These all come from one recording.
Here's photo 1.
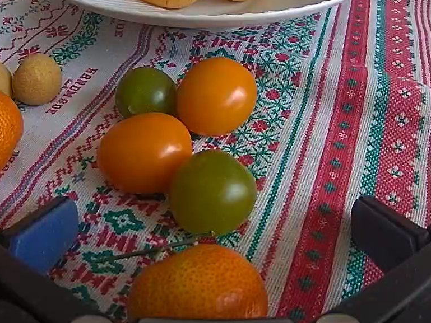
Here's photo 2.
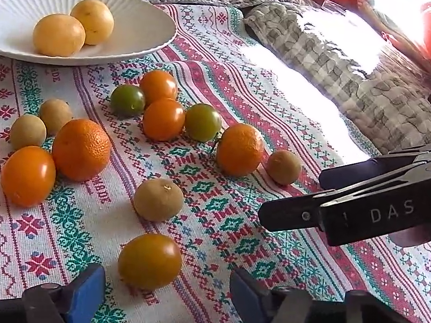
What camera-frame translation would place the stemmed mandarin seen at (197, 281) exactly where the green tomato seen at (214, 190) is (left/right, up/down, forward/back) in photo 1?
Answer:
Right 0.4 centimetres, then up 1.5 centimetres, then forward 3.8 centimetres
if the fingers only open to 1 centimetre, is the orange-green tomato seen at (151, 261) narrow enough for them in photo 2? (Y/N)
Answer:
N
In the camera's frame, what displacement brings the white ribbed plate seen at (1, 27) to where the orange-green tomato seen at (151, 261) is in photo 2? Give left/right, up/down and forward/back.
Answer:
Right 16.2 centimetres, then down 20.4 centimetres, then back 12.6 centimetres
